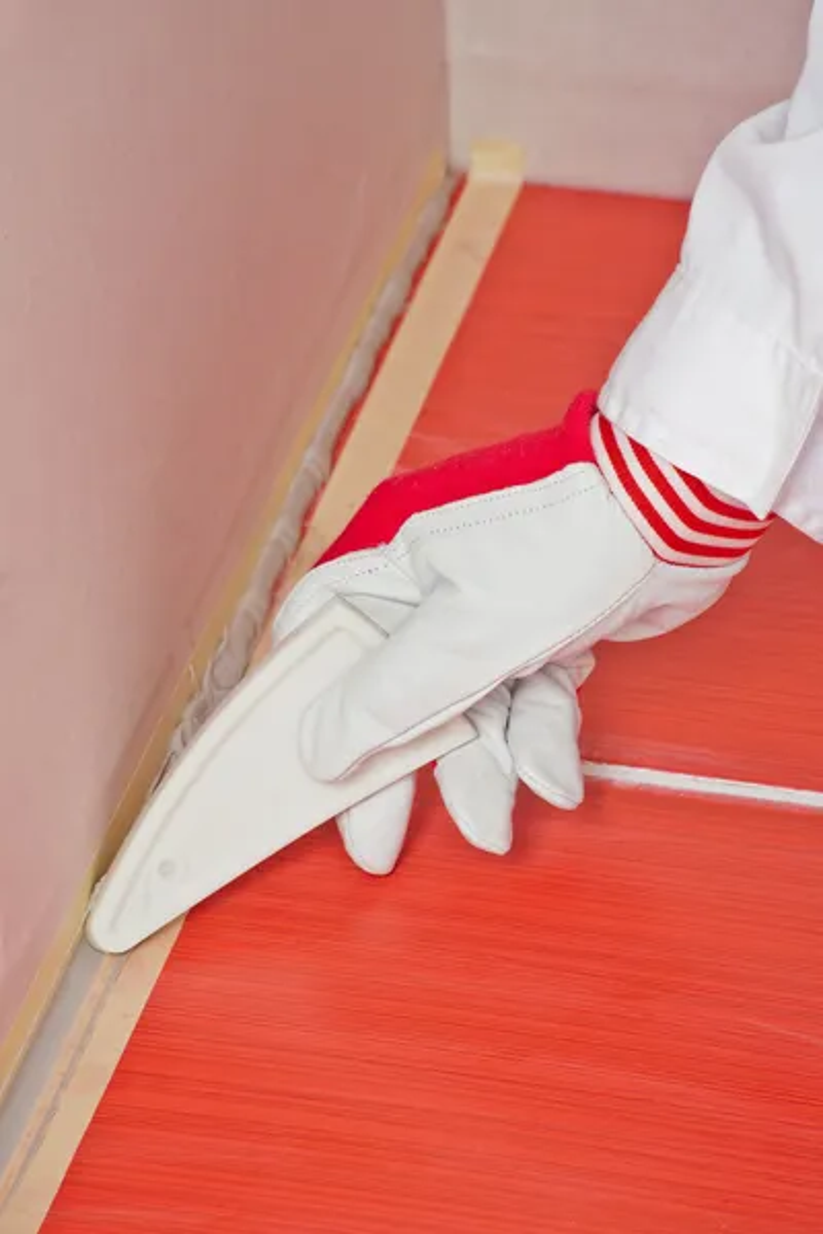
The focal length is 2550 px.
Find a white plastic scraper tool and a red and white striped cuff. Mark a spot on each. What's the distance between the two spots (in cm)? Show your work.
White plastic scraper tool: pixel (247, 786), depth ≈ 109.2 cm
Red and white striped cuff: pixel (673, 504), depth ≈ 99.3 cm
Offset in the image plane ≈ 20.8 cm
Depth offset = 109.2 - 99.3 = 9.9 cm
Straight-line distance = √(offset in the image plane² + depth offset²) = √(20.8² + 9.9²) = 23.0 cm
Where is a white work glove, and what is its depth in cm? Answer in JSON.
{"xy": [505, 613], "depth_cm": 102.5}
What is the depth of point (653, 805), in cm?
114.1
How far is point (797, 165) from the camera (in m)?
0.950
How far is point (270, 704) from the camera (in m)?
1.093
